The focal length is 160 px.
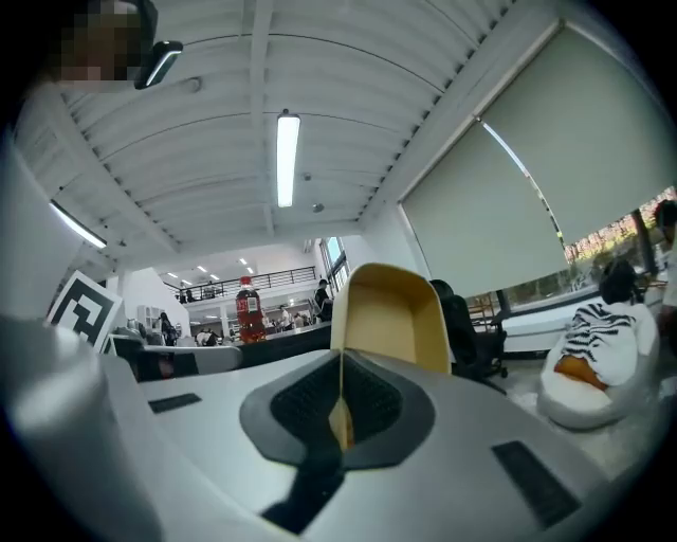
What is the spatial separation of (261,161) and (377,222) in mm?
2154

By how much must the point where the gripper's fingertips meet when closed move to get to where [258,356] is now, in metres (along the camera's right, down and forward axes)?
(-0.151, 0.112, 0.156)

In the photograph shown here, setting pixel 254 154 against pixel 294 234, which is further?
pixel 294 234

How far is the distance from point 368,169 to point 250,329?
251.5 cm

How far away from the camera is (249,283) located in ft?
1.222

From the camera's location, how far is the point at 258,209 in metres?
2.233

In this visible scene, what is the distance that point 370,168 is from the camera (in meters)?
2.120

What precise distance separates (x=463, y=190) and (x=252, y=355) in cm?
232.5

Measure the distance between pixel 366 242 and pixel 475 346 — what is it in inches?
110.68

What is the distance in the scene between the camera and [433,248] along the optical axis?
6.851 ft

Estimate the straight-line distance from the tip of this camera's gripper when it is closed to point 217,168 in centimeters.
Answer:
222.1

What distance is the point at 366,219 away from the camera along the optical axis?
3200 millimetres

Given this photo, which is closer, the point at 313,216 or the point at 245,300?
the point at 245,300

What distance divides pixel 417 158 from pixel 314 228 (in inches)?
83.92

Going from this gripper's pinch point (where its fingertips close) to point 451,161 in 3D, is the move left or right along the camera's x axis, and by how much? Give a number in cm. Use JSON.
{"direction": "right", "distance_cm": 137.5}

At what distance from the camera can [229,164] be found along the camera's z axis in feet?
4.522

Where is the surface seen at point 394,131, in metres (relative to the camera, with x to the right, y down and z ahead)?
(0.656, -1.717, 1.566)

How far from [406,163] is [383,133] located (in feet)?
1.855

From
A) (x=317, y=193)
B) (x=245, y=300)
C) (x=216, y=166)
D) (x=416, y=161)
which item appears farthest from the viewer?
(x=317, y=193)

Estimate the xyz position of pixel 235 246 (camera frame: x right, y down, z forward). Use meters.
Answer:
(-1.893, -0.423, 2.534)

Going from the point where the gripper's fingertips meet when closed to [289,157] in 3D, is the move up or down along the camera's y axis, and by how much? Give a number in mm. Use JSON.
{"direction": "up", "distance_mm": 1124}

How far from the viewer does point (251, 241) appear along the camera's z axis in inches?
103.76

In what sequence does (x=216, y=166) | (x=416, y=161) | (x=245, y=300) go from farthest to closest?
(x=416, y=161) → (x=216, y=166) → (x=245, y=300)

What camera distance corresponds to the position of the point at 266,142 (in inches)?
51.73

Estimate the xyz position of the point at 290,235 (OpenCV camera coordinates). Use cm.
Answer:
(-96.0, -64.6, 289.5)

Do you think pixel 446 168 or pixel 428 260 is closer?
pixel 446 168

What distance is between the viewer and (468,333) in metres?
0.803
